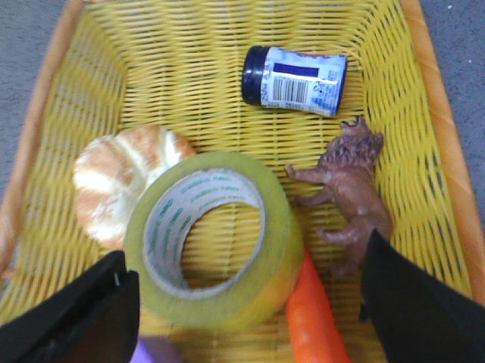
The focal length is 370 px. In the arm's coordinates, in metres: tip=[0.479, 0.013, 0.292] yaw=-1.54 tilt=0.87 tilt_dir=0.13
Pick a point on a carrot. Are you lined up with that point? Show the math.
Carrot: pixel (317, 343)
Where the gripper would land if lowered straight down: (278, 331)
Offset right in the image ≈ 0.023 m
Offset up in the image ≈ -0.010 m
Image right, in the arm's axes = (cos(yaw), sin(yaw)) = (cos(-1.54), sin(-1.54)) = (0.031, -1.000)
Image up, in the arm's axes = (-sin(yaw), cos(yaw)) = (1.000, 0.031)
Move = offset right × image right + offset up × image up = 0.023 × (0.031, -1.000) + (-0.010) × (1.000, 0.031) = (-0.009, -0.023) m
New position = tip + move = (0.479, 0.013) + (-0.009, -0.023) = (0.470, -0.010) m
Distance to move = √((-0.009)² + (-0.023)²) = 0.025 m
Lined up (within 0.02 m)? 0.025 ≥ 0.02, so no
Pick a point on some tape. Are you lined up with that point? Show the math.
Tape: pixel (208, 181)
Where the gripper would land if lowered straight down: (278, 331)
Offset right in the image ≈ -0.040 m
Offset up in the image ≈ 0.094 m
Image right, in the arm's axes = (cos(yaw), sin(yaw)) = (cos(-1.54), sin(-1.54)) = (0.031, -1.000)
Image up, in the arm's axes = (-sin(yaw), cos(yaw)) = (1.000, 0.031)
Move = offset right × image right + offset up × image up = -0.040 × (0.031, -1.000) + 0.094 × (1.000, 0.031) = (0.093, 0.043) m
New position = tip + move = (0.479, 0.013) + (0.093, 0.043) = (0.572, 0.056) m
Distance to move = √(0.093² + 0.043²) = 0.102 m
Lined up (within 0.02 m)? 0.102 ≥ 0.02, so no
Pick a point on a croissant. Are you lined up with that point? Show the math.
Croissant: pixel (117, 166)
Where the gripper would land if lowered straight down: (278, 331)
Offset right in the image ≈ -0.104 m
Offset up in the image ≈ 0.106 m
Image right, in the arm's axes = (cos(yaw), sin(yaw)) = (cos(-1.54), sin(-1.54)) = (0.031, -1.000)
Image up, in the arm's axes = (-sin(yaw), cos(yaw)) = (1.000, 0.031)
Move = offset right × image right + offset up × image up = -0.104 × (0.031, -1.000) + 0.106 × (1.000, 0.031) = (0.103, 0.107) m
New position = tip + move = (0.479, 0.013) + (0.103, 0.107) = (0.582, 0.120) m
Distance to move = √(0.103² + 0.107²) = 0.149 m
Lined up (within 0.02 m)? 0.149 ≥ 0.02, so no
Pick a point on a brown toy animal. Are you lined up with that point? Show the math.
Brown toy animal: pixel (344, 168)
Where the gripper would land if lowered straight down: (278, 331)
Offset right in the image ≈ 0.055 m
Offset up in the image ≈ 0.101 m
Image right, in the arm's axes = (cos(yaw), sin(yaw)) = (cos(-1.54), sin(-1.54)) = (0.031, -1.000)
Image up, in the arm's axes = (-sin(yaw), cos(yaw)) = (1.000, 0.031)
Move = offset right × image right + offset up × image up = 0.055 × (0.031, -1.000) + 0.101 × (1.000, 0.031) = (0.103, -0.052) m
New position = tip + move = (0.479, 0.013) + (0.103, -0.052) = (0.582, -0.039) m
Distance to move = √(0.103² + (-0.052)²) = 0.115 m
Lined up (within 0.02 m)? 0.115 ≥ 0.02, so no
